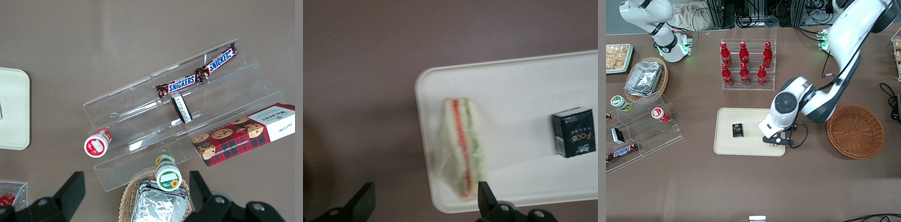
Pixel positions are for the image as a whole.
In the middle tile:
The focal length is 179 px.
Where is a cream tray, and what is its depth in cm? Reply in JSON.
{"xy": [519, 92], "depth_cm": 30.0}
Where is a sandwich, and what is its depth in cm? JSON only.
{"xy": [462, 144], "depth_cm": 28.5}
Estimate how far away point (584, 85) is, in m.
0.299
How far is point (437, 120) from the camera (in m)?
0.309
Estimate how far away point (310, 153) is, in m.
0.323
